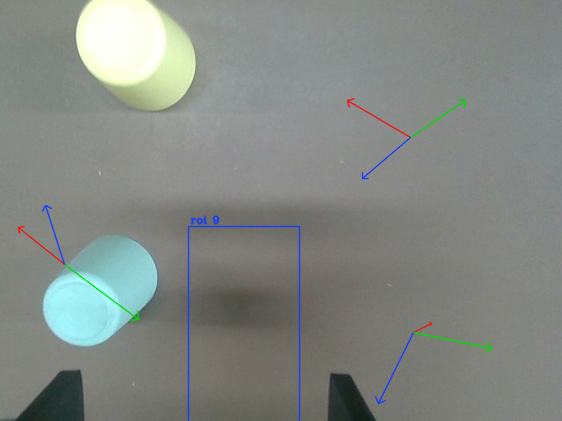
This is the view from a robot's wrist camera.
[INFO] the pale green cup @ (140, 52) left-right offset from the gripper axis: 0.05 m left
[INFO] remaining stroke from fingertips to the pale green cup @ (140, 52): 0.12 m
